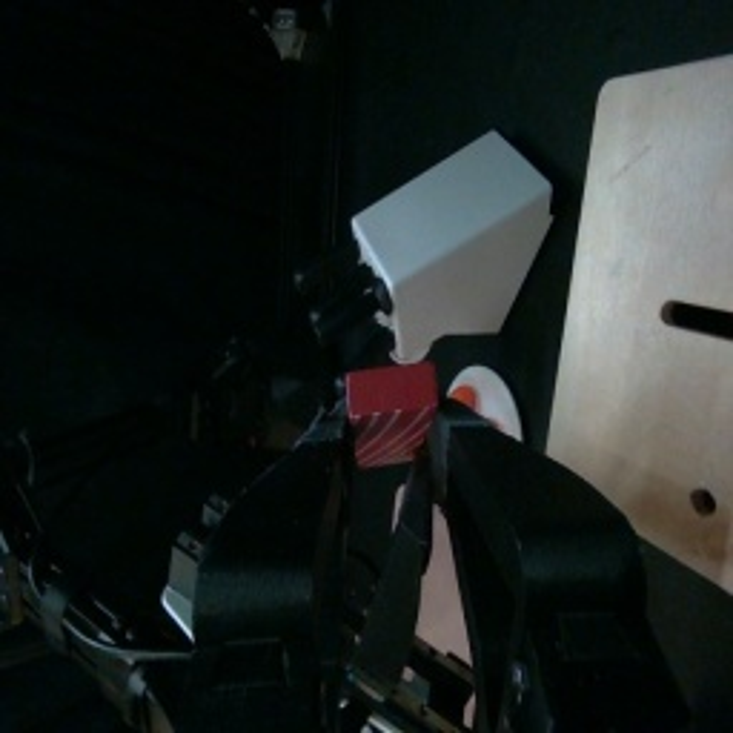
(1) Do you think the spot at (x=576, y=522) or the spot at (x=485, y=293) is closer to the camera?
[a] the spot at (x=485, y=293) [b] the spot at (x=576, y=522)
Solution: [b]
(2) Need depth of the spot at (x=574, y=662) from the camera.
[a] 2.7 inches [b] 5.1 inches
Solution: [a]
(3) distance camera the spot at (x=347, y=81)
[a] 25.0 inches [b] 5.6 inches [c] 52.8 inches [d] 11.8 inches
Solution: [a]
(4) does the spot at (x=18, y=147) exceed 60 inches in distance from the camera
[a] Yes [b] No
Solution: [b]
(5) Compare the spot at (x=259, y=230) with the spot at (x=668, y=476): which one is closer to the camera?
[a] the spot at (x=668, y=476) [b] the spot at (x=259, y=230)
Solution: [a]
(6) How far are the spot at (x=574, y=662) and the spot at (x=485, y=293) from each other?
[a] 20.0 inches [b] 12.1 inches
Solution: [b]
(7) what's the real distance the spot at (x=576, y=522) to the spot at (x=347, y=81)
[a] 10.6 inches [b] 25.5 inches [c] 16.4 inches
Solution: [b]
